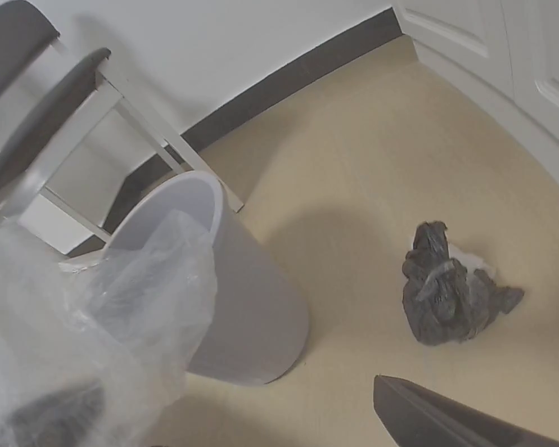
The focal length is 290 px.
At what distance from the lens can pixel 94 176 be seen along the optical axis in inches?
36.39

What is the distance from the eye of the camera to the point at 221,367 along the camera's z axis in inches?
11.46

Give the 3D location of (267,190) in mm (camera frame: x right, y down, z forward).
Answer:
(-25, -74, 658)

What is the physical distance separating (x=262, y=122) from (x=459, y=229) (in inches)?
26.70

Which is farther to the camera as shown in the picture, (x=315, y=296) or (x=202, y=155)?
(x=202, y=155)

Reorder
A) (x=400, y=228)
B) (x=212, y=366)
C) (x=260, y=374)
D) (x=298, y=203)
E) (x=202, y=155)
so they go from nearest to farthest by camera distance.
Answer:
1. (x=212, y=366)
2. (x=260, y=374)
3. (x=400, y=228)
4. (x=298, y=203)
5. (x=202, y=155)

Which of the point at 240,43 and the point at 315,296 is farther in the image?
the point at 240,43

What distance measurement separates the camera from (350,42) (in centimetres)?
80.3

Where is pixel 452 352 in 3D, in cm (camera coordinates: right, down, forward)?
(20.0, 14.1, 29.2)

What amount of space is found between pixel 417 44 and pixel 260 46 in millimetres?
439

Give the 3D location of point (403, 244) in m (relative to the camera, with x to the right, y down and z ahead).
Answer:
(0.179, 0.029, 0.410)

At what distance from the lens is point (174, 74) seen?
0.822 metres

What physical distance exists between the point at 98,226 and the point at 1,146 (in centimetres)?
40.1

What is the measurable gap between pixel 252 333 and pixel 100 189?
0.922m

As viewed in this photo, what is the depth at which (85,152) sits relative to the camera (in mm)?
924

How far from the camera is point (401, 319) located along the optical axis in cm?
34.7

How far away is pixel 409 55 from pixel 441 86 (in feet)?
0.694

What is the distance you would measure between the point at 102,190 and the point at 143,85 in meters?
0.406

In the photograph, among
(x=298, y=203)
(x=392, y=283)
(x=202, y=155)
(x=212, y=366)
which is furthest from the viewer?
(x=202, y=155)

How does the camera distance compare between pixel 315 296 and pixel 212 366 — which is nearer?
pixel 212 366

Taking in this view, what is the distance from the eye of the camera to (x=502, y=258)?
1.057 ft

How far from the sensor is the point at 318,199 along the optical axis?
1.825ft

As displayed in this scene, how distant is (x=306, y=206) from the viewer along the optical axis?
56.3 centimetres
